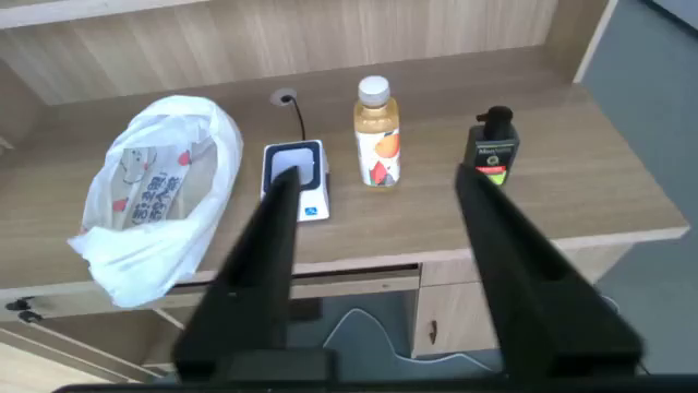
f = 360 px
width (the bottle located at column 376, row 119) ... 0.06 m
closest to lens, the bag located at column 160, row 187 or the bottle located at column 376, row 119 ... the bottle
